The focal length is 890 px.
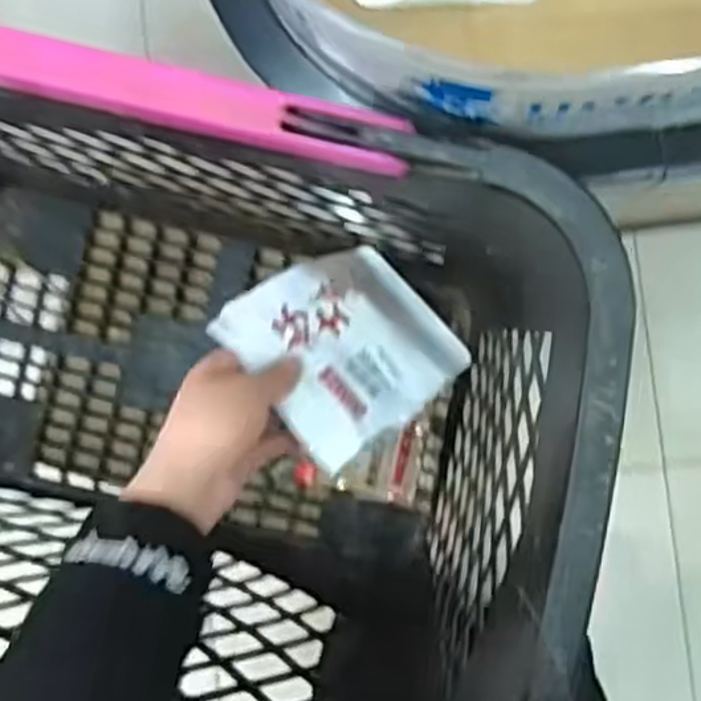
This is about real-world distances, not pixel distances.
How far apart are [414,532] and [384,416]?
30.9cm

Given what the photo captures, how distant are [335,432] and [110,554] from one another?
0.503 ft

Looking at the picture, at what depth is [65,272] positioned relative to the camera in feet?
2.853

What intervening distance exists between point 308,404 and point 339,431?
24mm

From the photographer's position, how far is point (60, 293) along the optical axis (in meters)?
0.874

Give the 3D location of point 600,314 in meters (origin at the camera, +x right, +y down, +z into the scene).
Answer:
(0.106, -0.016, 0.363)

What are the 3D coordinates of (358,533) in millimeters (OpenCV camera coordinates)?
(12, 161, 836)

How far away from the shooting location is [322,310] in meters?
0.563

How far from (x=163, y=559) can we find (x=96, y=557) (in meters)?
0.028

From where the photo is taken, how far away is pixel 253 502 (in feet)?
2.758

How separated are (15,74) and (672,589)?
1042 millimetres

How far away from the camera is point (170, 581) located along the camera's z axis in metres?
0.422

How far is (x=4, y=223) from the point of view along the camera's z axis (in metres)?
0.853

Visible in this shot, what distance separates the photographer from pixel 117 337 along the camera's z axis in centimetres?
87.0

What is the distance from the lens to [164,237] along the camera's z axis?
33.53 inches

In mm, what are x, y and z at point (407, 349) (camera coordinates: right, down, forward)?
(39, -3, 582)

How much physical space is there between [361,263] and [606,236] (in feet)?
0.935

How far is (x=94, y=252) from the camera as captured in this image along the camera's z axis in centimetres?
87.0
